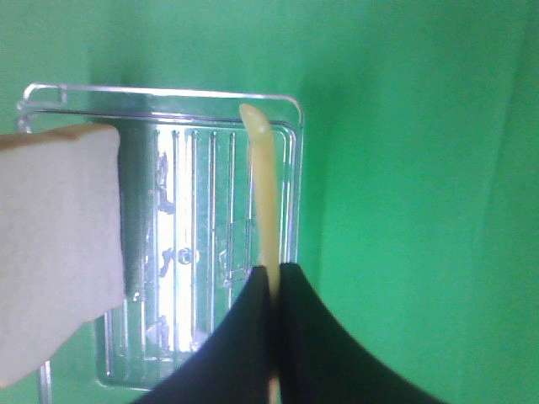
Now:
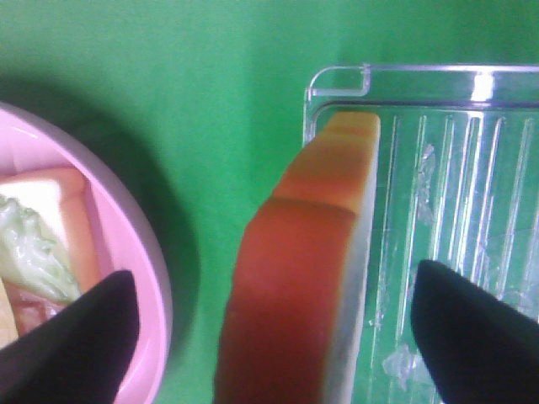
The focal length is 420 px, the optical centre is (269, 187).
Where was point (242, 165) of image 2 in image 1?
hidden
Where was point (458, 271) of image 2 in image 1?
[196, 253]
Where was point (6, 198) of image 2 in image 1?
out of view
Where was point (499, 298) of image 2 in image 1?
[229, 275]
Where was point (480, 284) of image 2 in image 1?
[214, 264]
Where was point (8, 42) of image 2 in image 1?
out of view
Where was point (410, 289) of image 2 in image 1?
[162, 269]
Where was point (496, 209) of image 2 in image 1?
[217, 202]
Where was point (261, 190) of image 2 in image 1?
hidden
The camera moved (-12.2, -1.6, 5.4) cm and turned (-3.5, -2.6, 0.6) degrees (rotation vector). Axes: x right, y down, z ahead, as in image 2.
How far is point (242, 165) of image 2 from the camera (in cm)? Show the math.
Match in image 1: hidden, so can't triangulate
Estimated depth ~ 20.4 cm
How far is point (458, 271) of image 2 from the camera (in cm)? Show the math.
Match in image 1: (196, 253)
Lens distortion: small
Without the rotation = (196, 253) rotated by (3.5, 2.6, -0.6) degrees = (217, 227)
Parallax in x = 217 - 458 = -241 px
Pixels from centre = 217 - 269 = -52 px
Depth = (focal length * move right - pixels from centre * move ahead) / parallax = (420 * (-12.2) - (-52) * 5.4) / (-241) = (-5124 - (-280.8)) / (-241) = -4843.2 / (-241) = 20.1 cm
